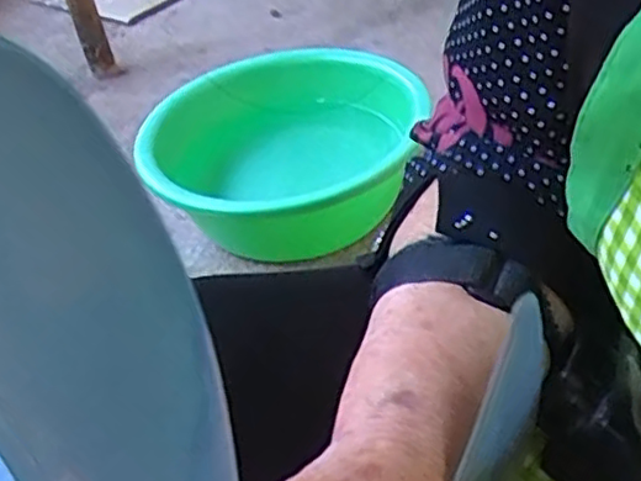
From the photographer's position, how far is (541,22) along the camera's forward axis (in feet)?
0.911

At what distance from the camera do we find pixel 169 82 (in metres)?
1.404

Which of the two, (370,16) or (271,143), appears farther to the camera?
(370,16)

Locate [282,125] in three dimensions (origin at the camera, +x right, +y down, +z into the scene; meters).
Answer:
(-0.051, -0.157, 1.058)

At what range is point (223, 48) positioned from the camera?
1.413 metres

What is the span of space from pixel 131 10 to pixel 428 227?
143.3 cm

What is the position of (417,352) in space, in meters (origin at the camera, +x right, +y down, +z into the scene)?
(0.031, 0.035, 0.245)

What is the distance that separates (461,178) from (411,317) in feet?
0.267

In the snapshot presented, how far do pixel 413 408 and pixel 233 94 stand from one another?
90.3cm

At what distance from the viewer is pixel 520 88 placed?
297mm

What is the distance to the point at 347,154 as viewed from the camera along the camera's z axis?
99.2 centimetres

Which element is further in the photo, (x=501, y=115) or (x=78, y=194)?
(x=501, y=115)

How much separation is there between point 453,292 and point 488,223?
0.038 meters

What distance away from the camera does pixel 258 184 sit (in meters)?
0.962

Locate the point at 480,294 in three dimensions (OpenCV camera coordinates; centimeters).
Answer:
(5.7, 1.9, 27.5)

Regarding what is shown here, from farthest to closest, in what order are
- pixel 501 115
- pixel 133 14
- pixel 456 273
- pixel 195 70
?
pixel 133 14 > pixel 195 70 > pixel 501 115 > pixel 456 273

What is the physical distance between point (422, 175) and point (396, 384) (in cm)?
12.3

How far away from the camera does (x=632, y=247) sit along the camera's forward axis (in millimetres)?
239

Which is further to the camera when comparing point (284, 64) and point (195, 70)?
point (195, 70)

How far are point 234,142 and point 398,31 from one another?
604 millimetres

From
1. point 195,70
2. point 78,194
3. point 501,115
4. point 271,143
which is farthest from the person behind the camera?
point 195,70

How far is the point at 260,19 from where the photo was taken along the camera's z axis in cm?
151.1

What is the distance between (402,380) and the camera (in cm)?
23.4
